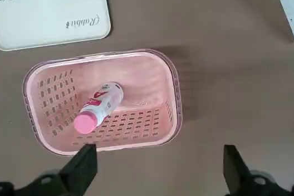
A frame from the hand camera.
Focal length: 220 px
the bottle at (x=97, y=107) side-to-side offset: Left by 14.6 cm
